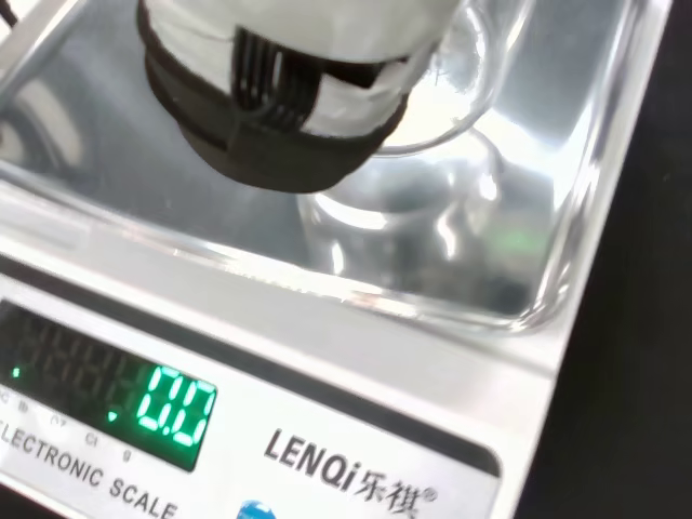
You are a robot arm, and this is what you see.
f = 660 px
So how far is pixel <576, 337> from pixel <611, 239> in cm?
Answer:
4.1 cm
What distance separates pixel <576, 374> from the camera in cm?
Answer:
21.4 cm
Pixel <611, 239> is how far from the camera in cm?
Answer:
23.6 cm
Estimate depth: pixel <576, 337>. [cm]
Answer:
21.9 cm
